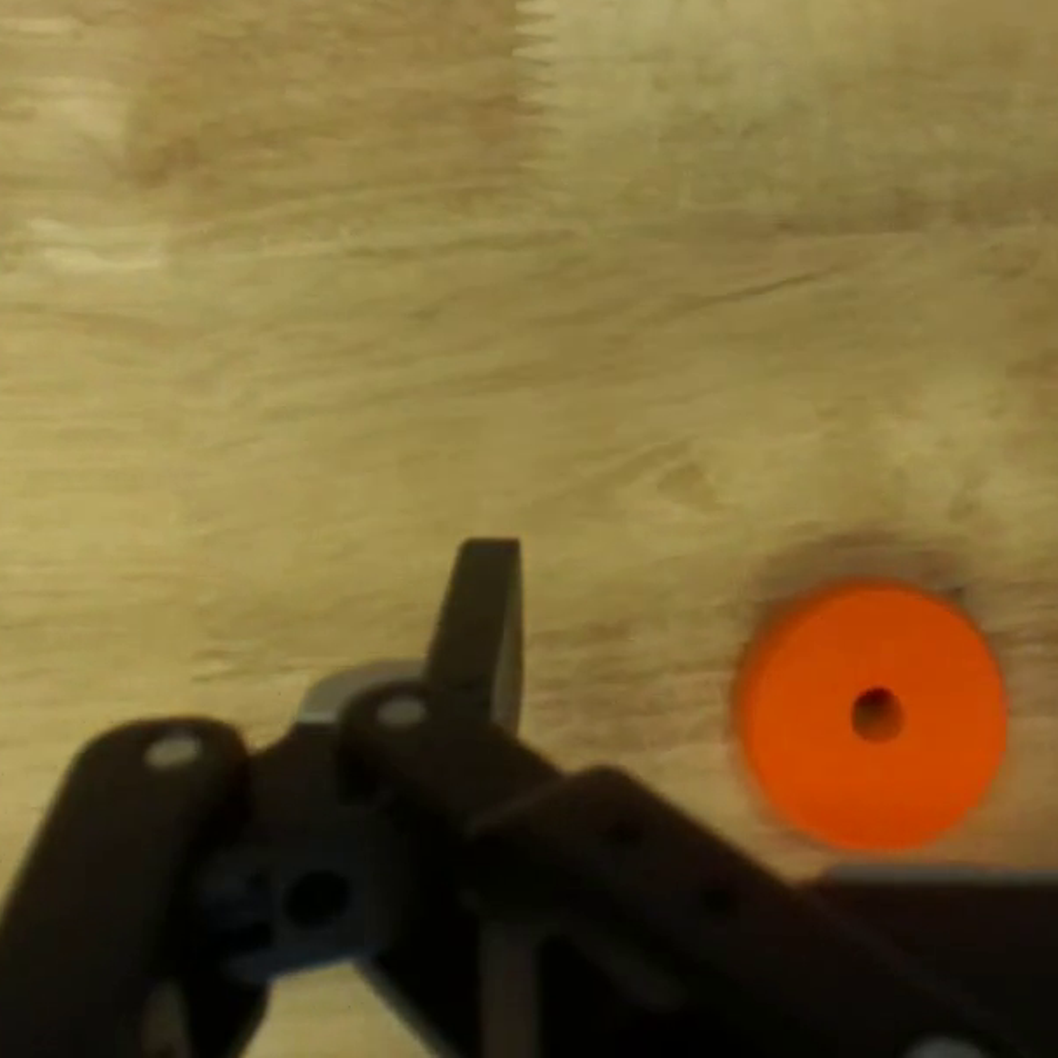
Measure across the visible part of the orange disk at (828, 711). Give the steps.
Physical size: about 3.9 cm
Opposite edges: (730, 704), (1009, 724)
Size in pixels = sqrt((1009 - 730)^2 + (724 - 704)^2) = 280 px
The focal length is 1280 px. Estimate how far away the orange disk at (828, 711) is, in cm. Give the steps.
Distance = focal length * physical size / size in pixels = 1280 * 3.9 / 280 = 17.8 cm
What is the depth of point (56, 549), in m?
0.174
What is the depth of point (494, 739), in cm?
11.1
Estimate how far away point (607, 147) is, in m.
0.181
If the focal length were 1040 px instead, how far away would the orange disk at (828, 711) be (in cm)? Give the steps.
Distance = focal length * physical size / size in pixels = 1040 * 3.9 / 280 = 14.5 cm
